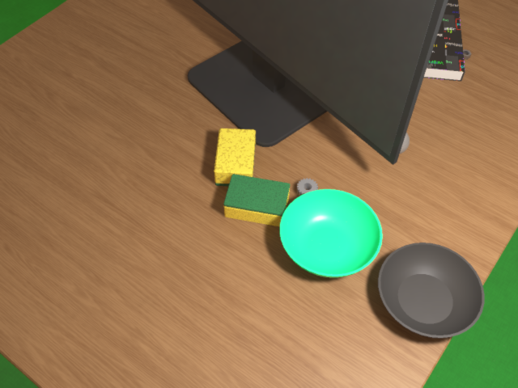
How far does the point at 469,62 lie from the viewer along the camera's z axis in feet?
3.500

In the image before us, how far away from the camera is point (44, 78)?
1.034 m

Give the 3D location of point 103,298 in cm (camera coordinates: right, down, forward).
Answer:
(-20.7, 13.9, 79.8)

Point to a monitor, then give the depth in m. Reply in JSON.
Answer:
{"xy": [325, 61], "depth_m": 0.823}

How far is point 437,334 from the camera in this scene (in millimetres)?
748

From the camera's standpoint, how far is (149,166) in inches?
36.45

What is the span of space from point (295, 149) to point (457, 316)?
0.348 m

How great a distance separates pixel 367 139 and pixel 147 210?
332 mm

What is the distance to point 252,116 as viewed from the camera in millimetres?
974

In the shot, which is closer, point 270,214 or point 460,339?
point 270,214

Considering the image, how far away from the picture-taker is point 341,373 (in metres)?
0.742

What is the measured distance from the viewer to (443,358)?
1655 millimetres

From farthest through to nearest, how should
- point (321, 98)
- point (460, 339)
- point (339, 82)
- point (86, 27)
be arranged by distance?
point (460, 339) > point (86, 27) > point (321, 98) > point (339, 82)

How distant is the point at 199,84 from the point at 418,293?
495 millimetres

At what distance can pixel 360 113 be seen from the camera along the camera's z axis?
82.5cm

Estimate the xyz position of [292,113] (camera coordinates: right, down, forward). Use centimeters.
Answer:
(5.5, -13.1, 97.9)

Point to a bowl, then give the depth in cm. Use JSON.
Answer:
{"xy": [431, 289], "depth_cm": 80.5}

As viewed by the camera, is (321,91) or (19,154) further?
(19,154)

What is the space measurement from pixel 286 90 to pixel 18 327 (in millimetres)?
549
